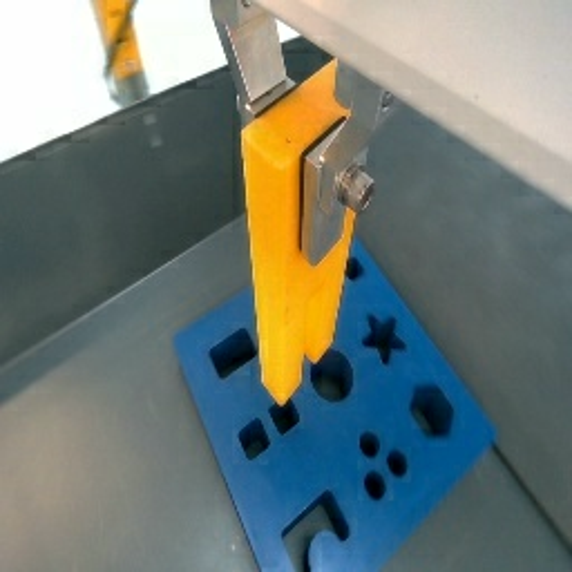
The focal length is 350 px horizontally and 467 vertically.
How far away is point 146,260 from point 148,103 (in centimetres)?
14.1

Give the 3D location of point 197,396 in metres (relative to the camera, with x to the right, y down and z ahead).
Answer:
(-0.076, 0.078, 0.326)

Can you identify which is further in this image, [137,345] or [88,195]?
[137,345]

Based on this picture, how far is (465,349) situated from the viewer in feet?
1.24

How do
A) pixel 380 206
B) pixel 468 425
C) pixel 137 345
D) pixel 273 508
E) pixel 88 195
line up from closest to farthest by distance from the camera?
1. pixel 273 508
2. pixel 468 425
3. pixel 88 195
4. pixel 137 345
5. pixel 380 206

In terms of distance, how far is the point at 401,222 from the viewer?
42.5 centimetres

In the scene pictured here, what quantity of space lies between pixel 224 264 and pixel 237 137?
4.87 inches

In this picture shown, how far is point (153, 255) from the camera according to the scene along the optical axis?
440 mm

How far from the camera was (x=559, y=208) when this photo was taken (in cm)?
33.3

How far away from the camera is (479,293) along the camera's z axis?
372 millimetres

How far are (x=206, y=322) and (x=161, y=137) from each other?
0.17 metres

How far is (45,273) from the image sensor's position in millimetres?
372

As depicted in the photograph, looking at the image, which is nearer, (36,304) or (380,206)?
(36,304)

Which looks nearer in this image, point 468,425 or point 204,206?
point 468,425

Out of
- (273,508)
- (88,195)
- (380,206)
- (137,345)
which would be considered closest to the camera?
(273,508)

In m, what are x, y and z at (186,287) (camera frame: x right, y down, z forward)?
(-0.117, 0.001, 0.440)

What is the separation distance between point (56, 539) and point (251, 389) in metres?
0.20

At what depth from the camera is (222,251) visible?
18.38 inches

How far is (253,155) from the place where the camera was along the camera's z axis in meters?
0.12

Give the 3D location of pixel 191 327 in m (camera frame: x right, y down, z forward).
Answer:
(-0.091, 0.032, 0.358)

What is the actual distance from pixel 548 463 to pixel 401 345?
15.9 cm

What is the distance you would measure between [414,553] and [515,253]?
0.24m

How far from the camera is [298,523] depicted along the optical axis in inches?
12.73
